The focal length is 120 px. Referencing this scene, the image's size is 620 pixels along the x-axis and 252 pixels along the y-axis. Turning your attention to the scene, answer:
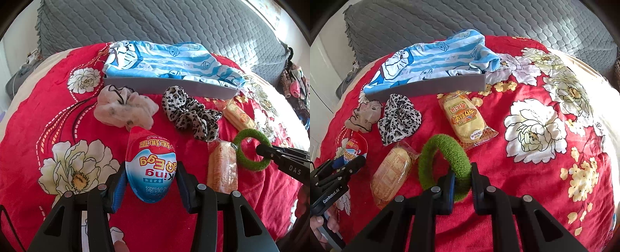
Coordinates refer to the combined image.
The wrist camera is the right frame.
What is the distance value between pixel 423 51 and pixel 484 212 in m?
0.437

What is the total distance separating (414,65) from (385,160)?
0.295m

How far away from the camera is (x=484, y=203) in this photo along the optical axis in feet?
0.215

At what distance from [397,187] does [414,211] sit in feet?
0.270

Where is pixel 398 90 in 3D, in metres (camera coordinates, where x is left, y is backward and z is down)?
(0.137, -0.207, -0.094)

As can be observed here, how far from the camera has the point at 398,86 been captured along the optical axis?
0.199 m

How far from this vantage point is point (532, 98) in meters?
0.168

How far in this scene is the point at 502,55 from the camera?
259mm

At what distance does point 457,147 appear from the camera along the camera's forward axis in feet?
0.357

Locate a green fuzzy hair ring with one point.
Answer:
(445, 153)

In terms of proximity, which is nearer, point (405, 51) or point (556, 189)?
point (556, 189)

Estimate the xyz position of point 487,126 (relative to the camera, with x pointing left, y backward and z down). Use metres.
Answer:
(-0.029, -0.144, -0.011)

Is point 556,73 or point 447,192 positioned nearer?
point 447,192

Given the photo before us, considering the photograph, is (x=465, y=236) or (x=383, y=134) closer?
(x=465, y=236)

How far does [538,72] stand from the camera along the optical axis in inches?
8.29

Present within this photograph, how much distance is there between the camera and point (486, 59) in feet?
0.507

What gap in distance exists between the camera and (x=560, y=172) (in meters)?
0.108

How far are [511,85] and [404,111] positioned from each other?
0.186 meters
